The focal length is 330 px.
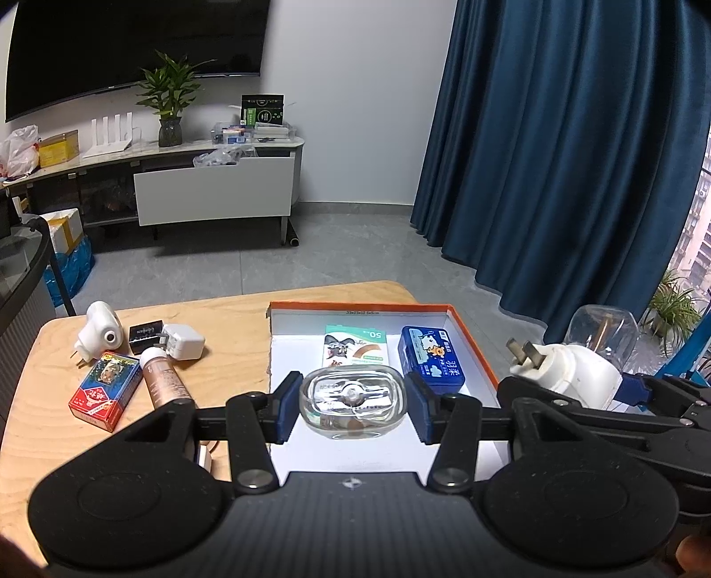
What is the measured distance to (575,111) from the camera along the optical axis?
78.6 centimetres

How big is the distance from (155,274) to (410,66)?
157.7 cm

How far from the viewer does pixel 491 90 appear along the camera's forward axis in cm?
109.9

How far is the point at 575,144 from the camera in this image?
0.83 metres

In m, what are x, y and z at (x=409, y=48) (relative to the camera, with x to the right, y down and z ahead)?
(0.282, -1.312, 1.325)

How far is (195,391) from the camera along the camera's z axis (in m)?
0.32

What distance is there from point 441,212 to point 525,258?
56.7 cm

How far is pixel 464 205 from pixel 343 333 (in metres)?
1.25

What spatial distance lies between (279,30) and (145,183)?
95.1 centimetres

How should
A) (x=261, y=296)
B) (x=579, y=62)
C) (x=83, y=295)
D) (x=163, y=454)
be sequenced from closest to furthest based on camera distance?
(x=163, y=454) < (x=261, y=296) < (x=579, y=62) < (x=83, y=295)

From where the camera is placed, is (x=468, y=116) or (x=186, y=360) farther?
(x=468, y=116)

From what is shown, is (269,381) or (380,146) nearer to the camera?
(269,381)

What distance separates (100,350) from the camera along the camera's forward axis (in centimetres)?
30.6

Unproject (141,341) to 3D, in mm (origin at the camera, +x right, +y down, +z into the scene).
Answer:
(-254, 45, 337)

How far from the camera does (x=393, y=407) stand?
0.423 ft

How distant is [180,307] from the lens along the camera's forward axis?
42.8cm

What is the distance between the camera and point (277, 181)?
117.3cm

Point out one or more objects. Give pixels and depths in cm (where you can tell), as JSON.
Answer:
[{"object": "small clear glass bottle", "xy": [353, 403]}, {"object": "white charger", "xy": [185, 343], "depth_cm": 32.6}, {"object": "wooden table", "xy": [49, 356]}, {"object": "small black box", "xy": [145, 331], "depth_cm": 34.7}, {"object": "orange-rimmed box", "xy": [429, 433], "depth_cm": 10.2}, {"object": "blue tin", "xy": [429, 358], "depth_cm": 35.9}]
